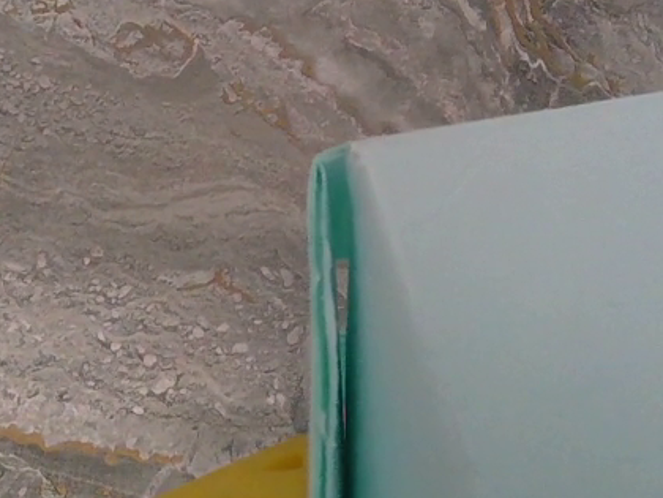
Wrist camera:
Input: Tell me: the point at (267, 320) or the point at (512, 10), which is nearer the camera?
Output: The point at (267, 320).
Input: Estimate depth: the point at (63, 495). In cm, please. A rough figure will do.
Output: Approximately 16 cm.
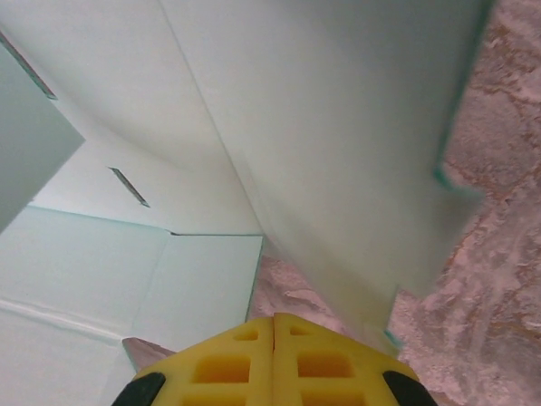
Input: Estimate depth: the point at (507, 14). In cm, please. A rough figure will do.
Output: Approximately 22 cm.
